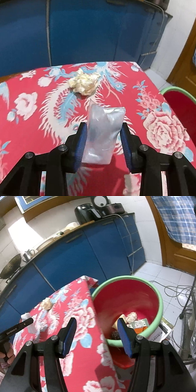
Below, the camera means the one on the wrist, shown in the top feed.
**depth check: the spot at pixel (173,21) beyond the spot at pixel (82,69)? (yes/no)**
yes

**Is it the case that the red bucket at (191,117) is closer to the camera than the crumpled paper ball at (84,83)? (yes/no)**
no

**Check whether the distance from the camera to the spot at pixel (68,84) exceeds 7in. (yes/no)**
yes

